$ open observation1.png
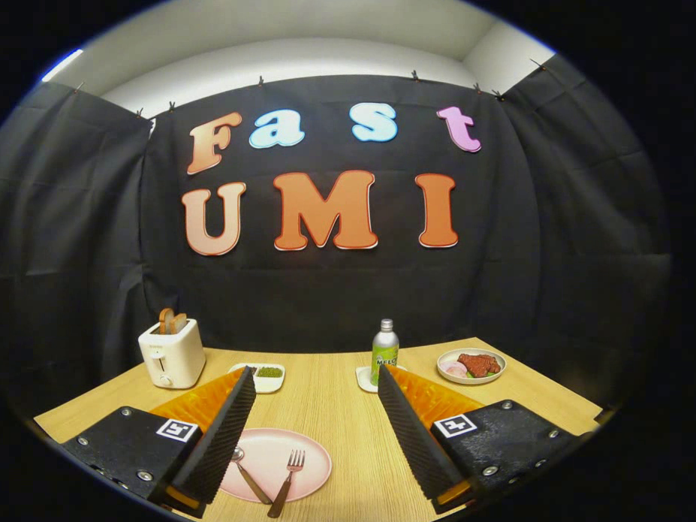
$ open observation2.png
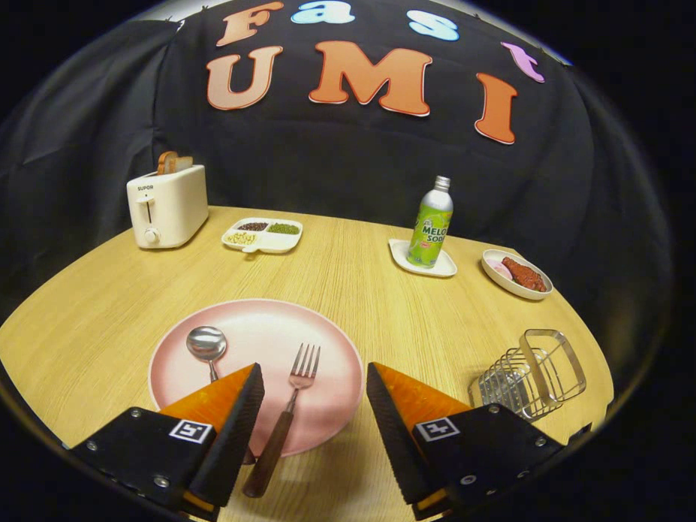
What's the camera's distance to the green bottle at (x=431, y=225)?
approximately 43.1 centimetres
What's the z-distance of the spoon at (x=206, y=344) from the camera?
approximately 21.2 centimetres
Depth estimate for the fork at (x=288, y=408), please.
approximately 17.6 centimetres
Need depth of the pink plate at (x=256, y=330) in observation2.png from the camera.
approximately 26.0 centimetres
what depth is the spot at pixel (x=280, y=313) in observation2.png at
approximately 28.1 centimetres
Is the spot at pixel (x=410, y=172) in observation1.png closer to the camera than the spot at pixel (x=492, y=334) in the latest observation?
no
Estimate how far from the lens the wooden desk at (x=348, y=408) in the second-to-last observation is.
approximately 43.8 centimetres
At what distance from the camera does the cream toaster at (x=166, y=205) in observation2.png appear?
approximately 34.9 centimetres
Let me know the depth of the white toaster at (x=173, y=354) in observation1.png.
approximately 41.3 centimetres
